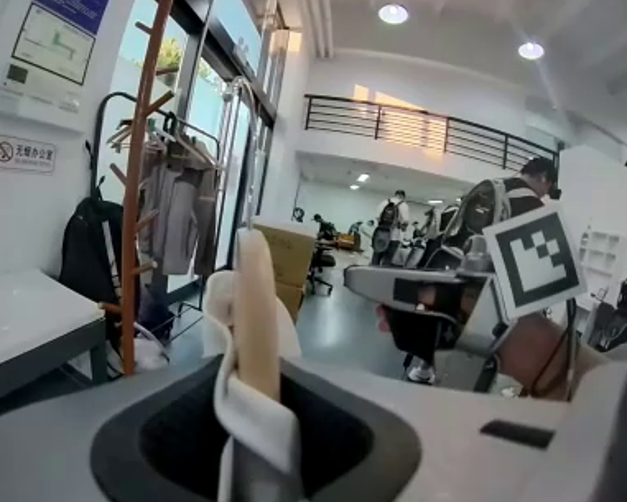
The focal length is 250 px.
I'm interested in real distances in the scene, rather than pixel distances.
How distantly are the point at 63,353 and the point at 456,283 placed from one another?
31.27 inches

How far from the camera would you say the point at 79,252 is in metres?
0.625

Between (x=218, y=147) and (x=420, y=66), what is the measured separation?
218.52 inches

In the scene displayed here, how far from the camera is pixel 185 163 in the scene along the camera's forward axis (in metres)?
1.196

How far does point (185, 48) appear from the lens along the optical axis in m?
1.419

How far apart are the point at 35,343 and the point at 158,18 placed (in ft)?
2.713

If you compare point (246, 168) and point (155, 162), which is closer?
point (155, 162)

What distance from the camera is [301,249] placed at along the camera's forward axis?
1161 mm

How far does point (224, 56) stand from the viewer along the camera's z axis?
1.880 meters

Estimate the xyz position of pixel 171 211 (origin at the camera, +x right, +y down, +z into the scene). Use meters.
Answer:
(-0.800, -0.226, 1.252)

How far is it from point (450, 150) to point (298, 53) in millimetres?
3669

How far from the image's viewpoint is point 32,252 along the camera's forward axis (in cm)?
52.6

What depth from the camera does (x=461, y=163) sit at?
200.79 inches

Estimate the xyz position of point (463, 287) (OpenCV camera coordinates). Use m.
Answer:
(0.118, 0.029, 0.191)

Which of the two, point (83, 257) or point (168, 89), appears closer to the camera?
point (83, 257)

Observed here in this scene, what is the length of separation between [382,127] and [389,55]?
1.676m

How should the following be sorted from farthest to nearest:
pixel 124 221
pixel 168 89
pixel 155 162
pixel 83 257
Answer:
pixel 168 89, pixel 155 162, pixel 83 257, pixel 124 221

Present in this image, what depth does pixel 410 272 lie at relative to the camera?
212mm

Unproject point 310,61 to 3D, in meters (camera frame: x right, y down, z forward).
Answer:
(0.123, -4.048, 4.605)

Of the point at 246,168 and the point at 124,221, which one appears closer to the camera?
the point at 124,221

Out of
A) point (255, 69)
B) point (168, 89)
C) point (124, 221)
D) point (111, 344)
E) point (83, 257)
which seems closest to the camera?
point (124, 221)

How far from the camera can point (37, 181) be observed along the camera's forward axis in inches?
19.63

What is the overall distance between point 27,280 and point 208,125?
6.775 feet
